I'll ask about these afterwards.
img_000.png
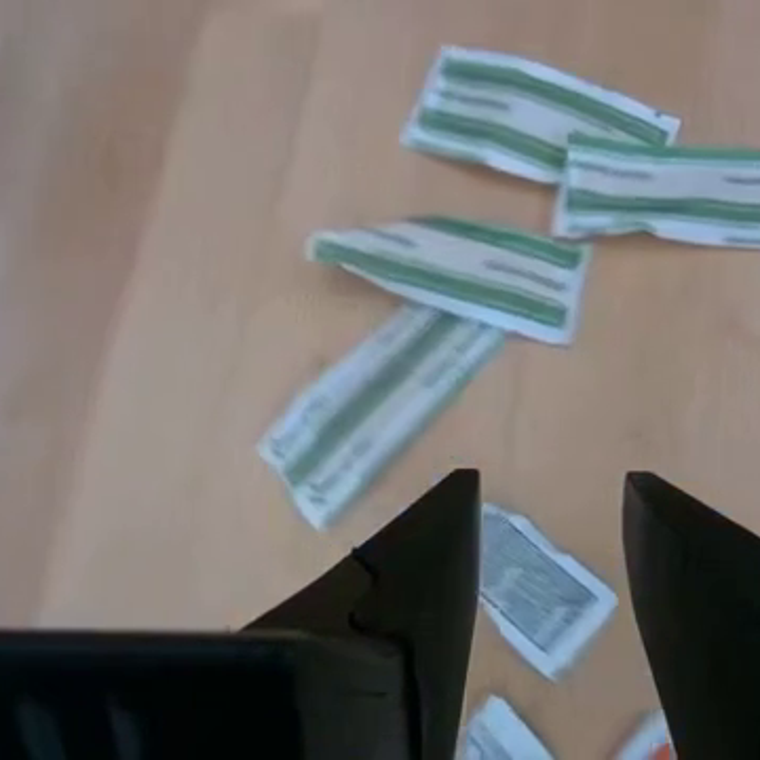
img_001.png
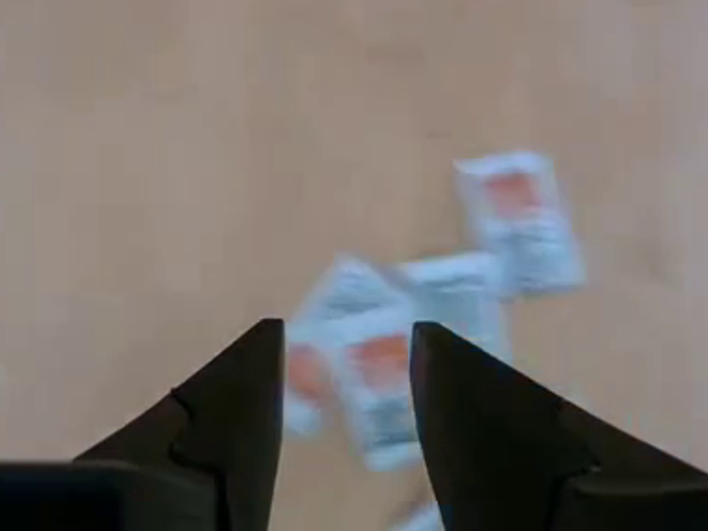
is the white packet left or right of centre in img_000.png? right
